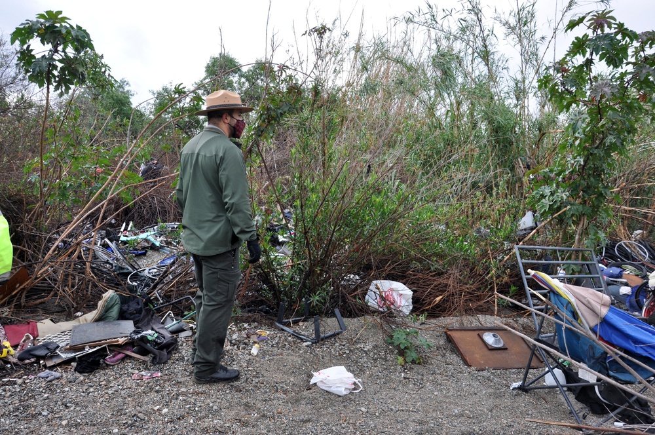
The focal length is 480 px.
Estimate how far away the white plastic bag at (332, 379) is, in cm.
361.1
